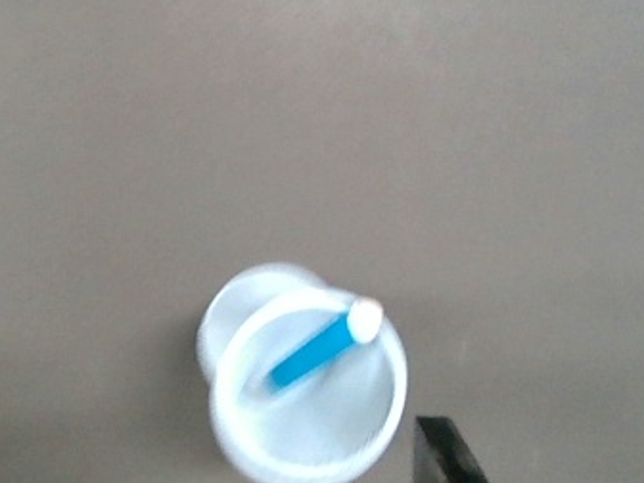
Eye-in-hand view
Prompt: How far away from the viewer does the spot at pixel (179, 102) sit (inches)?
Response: 16.0in

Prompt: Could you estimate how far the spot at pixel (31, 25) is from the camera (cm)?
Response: 38.2cm

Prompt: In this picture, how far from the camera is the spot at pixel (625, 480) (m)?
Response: 0.507m

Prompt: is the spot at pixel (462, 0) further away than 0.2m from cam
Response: yep

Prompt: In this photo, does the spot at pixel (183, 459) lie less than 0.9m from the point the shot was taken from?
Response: yep

